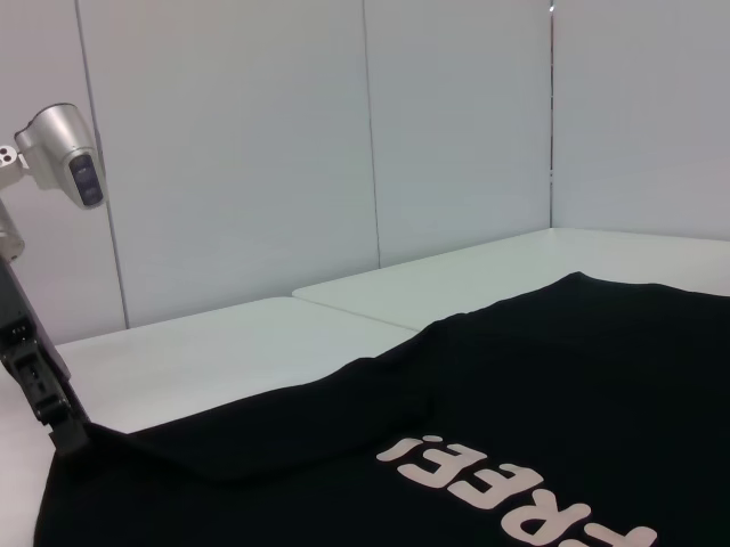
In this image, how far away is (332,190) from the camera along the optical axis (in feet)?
3.22

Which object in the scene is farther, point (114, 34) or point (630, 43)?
point (630, 43)

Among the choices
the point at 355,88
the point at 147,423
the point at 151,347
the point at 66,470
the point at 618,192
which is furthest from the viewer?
the point at 618,192

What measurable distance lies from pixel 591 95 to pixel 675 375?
0.73 metres

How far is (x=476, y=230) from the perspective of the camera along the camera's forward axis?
3.852 ft

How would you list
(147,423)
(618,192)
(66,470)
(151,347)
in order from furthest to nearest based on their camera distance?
(618,192) → (151,347) → (147,423) → (66,470)

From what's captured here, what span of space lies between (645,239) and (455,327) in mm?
538

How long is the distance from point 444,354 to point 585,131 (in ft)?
2.30

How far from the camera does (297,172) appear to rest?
0.94m

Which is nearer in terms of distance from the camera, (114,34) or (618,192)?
(114,34)

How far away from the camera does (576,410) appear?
504 millimetres

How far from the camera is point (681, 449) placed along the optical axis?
1.437 feet

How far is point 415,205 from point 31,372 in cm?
70.7

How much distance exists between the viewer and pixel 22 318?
1.558 feet

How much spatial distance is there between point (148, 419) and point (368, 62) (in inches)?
24.41

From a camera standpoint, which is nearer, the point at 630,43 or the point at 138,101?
the point at 138,101

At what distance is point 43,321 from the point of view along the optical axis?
77.1 centimetres

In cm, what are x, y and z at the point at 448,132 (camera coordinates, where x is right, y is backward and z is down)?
(12.2, -109.7, -22.5)

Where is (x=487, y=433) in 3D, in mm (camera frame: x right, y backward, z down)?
(80, -478, 110)

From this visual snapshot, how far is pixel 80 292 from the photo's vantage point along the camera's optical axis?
0.79 meters

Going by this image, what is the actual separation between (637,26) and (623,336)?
635 millimetres

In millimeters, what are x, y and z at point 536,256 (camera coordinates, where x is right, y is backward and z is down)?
(252, -1058, -27)

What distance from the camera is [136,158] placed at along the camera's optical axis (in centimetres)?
80.6
